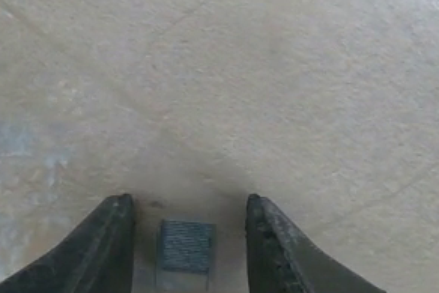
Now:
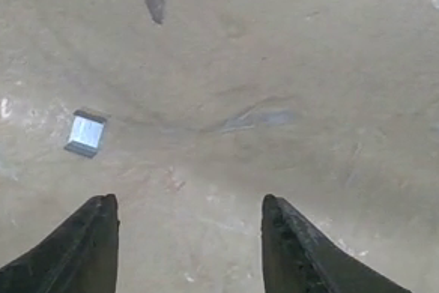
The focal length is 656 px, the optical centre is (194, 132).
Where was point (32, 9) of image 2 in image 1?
out of view
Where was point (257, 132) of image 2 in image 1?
out of view
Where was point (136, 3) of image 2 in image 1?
out of view
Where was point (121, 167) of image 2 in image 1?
out of view
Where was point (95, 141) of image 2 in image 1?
out of view
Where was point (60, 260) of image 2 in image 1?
on the gripper
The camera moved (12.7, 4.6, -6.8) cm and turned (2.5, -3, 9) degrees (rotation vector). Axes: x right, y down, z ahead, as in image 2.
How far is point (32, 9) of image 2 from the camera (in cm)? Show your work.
Same point in image 1: out of view, so can't triangulate
Estimated depth ≈ 21.0 cm
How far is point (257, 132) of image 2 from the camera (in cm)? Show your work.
Same point in image 1: out of view, so can't triangulate
Estimated depth ≈ 21.5 cm
